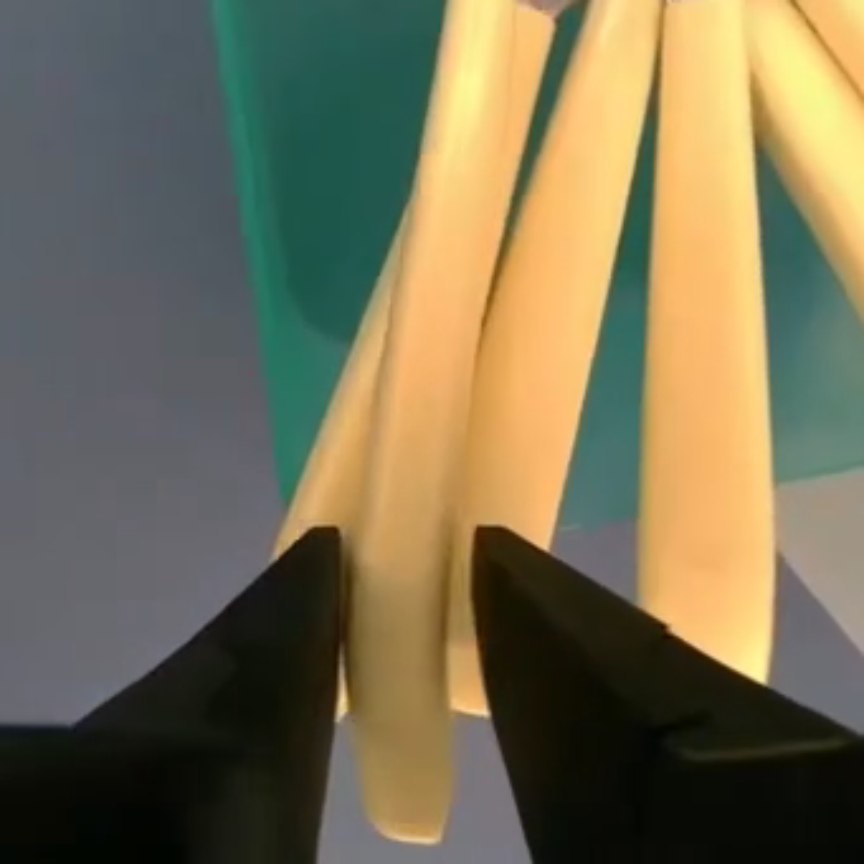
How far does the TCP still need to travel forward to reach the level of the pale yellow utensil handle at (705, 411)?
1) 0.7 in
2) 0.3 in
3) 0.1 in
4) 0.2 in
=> 1
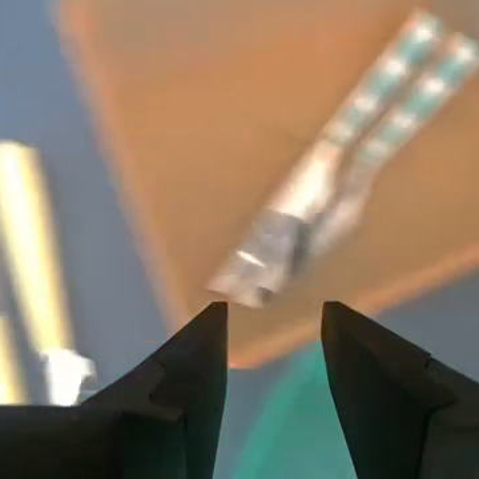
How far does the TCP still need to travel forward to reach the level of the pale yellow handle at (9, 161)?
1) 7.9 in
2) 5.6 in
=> 2
